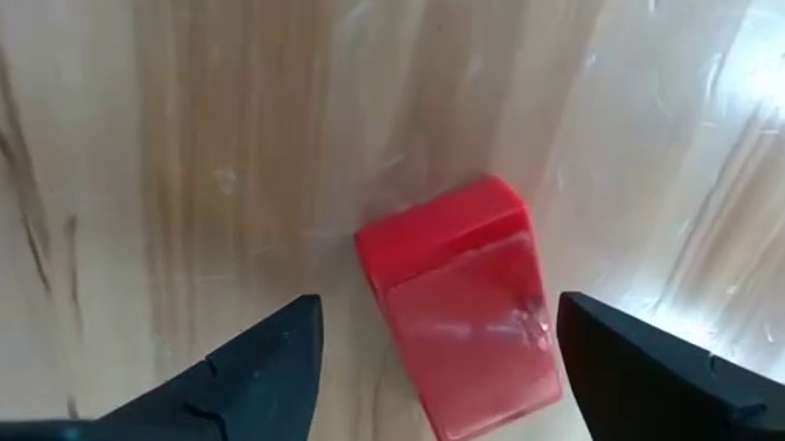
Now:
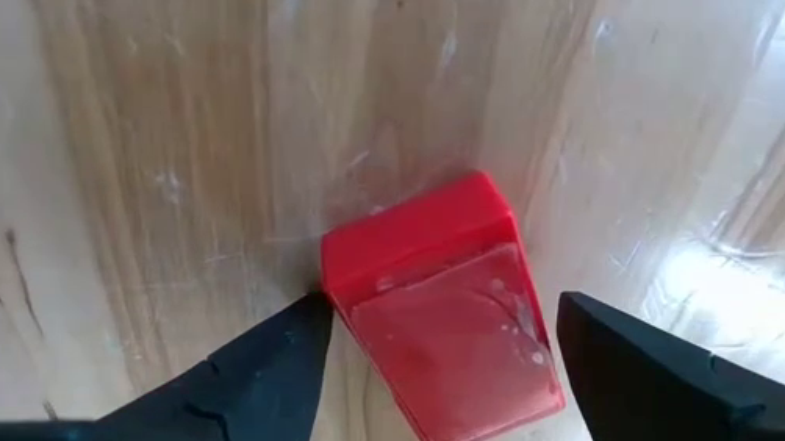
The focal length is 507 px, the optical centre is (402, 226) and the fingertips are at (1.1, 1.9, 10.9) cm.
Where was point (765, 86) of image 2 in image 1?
[717, 113]
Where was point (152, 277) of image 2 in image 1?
[196, 268]
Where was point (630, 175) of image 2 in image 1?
[614, 185]
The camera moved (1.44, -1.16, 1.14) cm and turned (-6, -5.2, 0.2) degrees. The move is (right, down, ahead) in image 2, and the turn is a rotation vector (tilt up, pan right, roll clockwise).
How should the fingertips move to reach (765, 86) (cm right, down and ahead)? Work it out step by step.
Same point in image 1: (717, 113)
Lens distortion: small
Corrected for the turn = (717, 113) rotated by (6, 5.2, -0.2) degrees = (796, 45)
Shift in y = 45 − 86 = -41 px
Pixels from centre = 45 − 226 = -181 px
Depth = (focal length × move down − pixels from centre × move ahead) / shift = (507 × (-1.16) − (-181) × 1.14) / (-41) = (-588.12 − (-206.34)) / (-41) = -381.78 / (-41) = 9.3 cm
Right of the camera = (x − centre x) × depth / focal length = (765 − 402) × 9.3 / 507 = 6.7 cm
Down from the camera = (y − centre y) × depth / focal length = (86 − 226) × 9.3 / 507 = -2.6 cm
From the fingertips = (right, down, depth) − fingertips = (6.7, -2.6, 9.3) − (1.1, 1.9, 10.9) = (5.6, -4.5, -1.6) cm
If I closed now, would that point be between the fingertips? no
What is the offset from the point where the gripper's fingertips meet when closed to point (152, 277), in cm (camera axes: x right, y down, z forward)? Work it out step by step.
Same point in image 1: (196, 268)
Lens distortion: small
Corrected for the turn = (196, 268) rotated by (6, 5.2, -0.2) degrees = (248, 215)
Shift in x = 248 − 152 = 96 px
Pixels from centre = 248 − 402 = -154 px
Depth = (focal length × move right − pixels from centre × move ahead) / shift = (507 × 1.44 − (-154) × 1.14) / 96 = (730.08 − (-175.56)) / 96 = 905.64 / 96 = 9.4 cm
Right of the camera = (x − centre x) × depth / focal length = (152 − 402) × 9.4 / 507 = -4.6 cm
Down from the camera = (y − centre y) × depth / focal length = (277 − 226) × 9.4 / 507 = 0.9 cm
From the fingertips = (right, down, depth) − fingertips = (-4.6, 0.9, 9.4) − (1.1, 1.9, 10.9) = (-5.7, -1.0, -1.5) cm
If I closed now, would that point be between the fingertips? no
